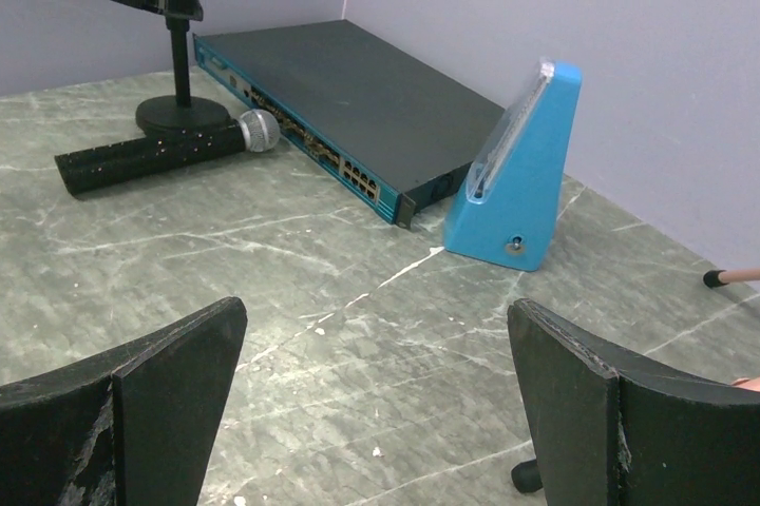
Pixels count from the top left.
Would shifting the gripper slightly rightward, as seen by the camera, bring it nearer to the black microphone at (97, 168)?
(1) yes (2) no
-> 2
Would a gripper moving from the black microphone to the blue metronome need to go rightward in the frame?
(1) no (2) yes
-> 2
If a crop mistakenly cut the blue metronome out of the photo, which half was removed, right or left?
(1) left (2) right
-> 2
